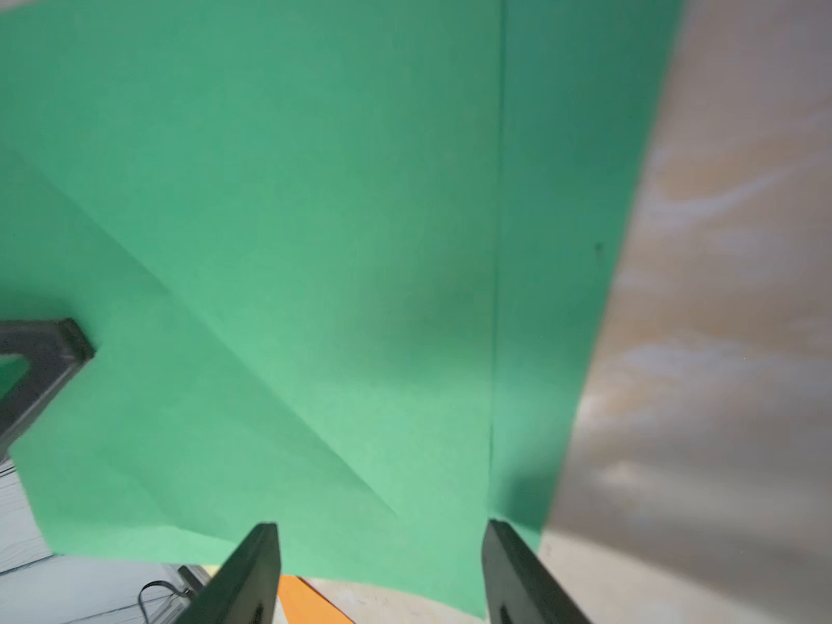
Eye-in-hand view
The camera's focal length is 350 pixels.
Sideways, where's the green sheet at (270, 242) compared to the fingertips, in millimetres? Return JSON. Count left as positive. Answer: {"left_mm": 31}
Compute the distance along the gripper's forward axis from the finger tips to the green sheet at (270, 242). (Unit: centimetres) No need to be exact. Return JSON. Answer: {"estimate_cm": 3}
